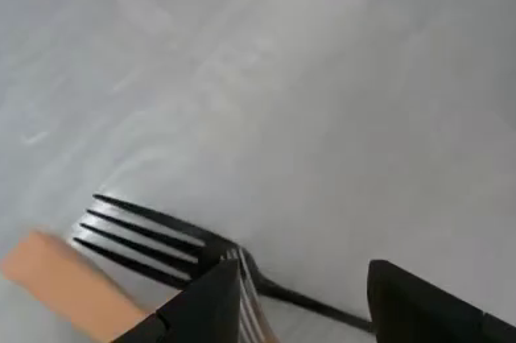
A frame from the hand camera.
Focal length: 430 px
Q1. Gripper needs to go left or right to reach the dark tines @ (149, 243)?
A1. Hmm, left.

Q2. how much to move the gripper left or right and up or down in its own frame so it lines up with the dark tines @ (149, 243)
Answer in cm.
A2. Shift 6.3cm to the left and 2.7cm down.

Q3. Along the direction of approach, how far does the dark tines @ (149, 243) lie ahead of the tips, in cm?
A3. That'd be 8.0cm.

